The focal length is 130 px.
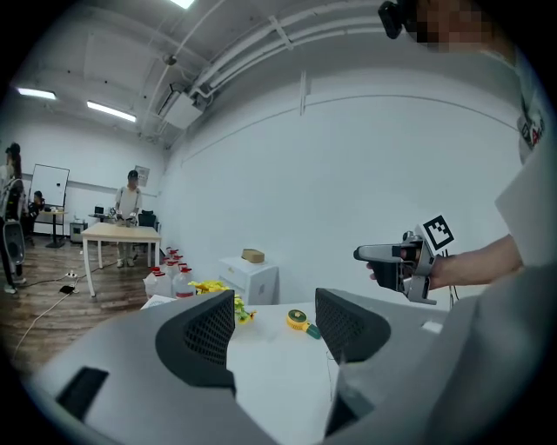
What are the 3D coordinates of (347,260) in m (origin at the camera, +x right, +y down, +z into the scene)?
(0.401, 0.210, 0.700)

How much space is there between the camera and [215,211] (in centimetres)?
141.3

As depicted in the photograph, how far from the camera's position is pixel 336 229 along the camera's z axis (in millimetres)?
751

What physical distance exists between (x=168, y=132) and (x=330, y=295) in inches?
188.51

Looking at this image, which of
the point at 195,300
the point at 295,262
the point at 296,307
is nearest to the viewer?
the point at 195,300

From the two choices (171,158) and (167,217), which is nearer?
(167,217)

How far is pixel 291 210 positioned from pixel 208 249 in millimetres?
1119

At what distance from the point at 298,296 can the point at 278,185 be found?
2.695 ft

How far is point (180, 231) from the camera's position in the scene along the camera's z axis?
77.49 inches

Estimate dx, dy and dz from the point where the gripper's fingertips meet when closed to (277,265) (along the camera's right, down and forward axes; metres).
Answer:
(-0.017, 0.246, 0.816)

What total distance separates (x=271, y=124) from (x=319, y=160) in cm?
69.4

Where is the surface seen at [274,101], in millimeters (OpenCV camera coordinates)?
(-42, -1337, 1124)

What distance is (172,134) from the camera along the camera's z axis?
272.0cm

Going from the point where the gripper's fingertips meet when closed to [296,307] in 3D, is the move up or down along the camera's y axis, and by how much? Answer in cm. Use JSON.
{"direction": "down", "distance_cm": 32.9}

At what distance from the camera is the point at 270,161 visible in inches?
41.72

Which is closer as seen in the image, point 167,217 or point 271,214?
point 271,214

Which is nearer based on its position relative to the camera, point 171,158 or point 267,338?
point 267,338

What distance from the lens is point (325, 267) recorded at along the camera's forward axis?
29.94 inches

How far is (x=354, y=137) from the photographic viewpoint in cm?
71.5

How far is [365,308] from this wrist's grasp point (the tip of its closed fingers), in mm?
69

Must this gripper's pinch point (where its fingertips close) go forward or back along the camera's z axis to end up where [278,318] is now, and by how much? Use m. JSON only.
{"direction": "forward", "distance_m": 0.343}

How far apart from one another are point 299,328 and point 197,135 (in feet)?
10.84

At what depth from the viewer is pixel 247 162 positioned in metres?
1.21

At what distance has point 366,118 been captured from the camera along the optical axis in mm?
668

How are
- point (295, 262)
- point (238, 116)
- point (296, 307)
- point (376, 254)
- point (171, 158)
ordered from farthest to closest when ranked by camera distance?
point (171, 158) > point (238, 116) > point (295, 262) > point (296, 307) > point (376, 254)

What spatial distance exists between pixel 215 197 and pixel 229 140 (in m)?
0.76

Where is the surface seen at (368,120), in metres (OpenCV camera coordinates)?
(0.620, -0.717, 0.662)
